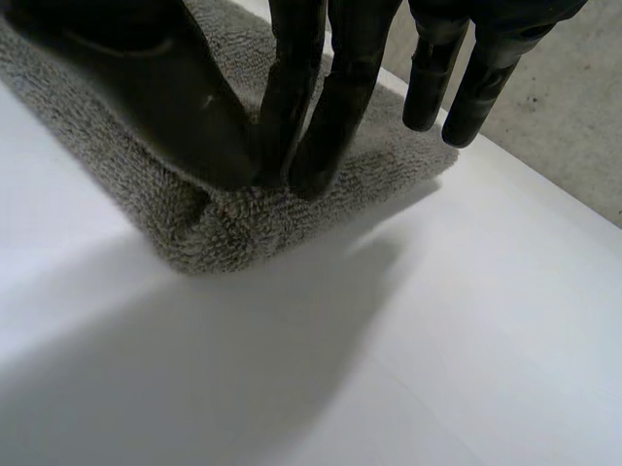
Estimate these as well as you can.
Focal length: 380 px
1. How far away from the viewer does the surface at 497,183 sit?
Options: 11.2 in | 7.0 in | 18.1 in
18.1 in
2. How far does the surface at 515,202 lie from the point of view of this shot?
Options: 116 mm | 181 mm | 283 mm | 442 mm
442 mm
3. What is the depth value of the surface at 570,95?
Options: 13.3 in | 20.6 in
20.6 in
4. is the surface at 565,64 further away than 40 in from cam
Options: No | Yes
No
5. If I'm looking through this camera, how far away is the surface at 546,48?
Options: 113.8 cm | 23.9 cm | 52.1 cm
52.1 cm
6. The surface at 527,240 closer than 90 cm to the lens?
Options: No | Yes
Yes
